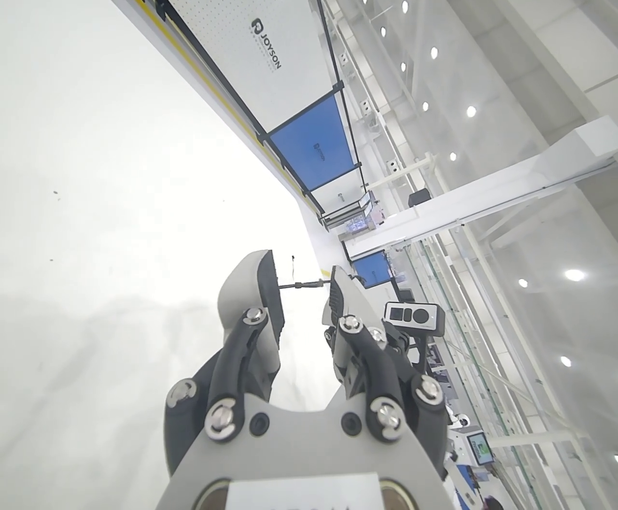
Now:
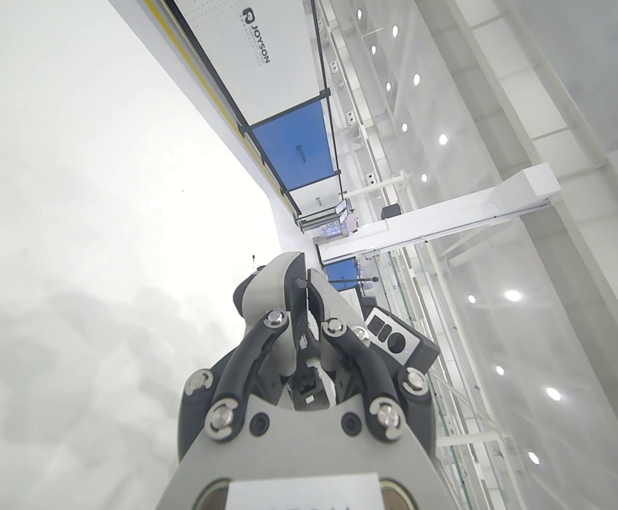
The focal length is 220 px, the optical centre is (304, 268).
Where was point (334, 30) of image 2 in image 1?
[340, 21]
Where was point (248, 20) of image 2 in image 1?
[257, 30]
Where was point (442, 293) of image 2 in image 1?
[487, 280]
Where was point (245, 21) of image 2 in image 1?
[254, 32]
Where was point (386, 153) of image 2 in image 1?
[408, 137]
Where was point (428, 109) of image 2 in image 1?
[449, 84]
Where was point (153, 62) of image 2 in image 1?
[183, 82]
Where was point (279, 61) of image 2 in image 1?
[290, 64]
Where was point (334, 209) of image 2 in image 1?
[357, 203]
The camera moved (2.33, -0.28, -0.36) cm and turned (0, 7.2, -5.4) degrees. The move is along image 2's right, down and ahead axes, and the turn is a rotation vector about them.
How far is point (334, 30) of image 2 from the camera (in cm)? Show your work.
Match in image 1: (340, 21)
Lens distortion: too large to triangulate
Estimated depth ≈ 446.9 cm
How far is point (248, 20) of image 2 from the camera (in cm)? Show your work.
Match in image 1: (257, 30)
Lens distortion: too large to triangulate
Estimated depth ≈ 145.4 cm
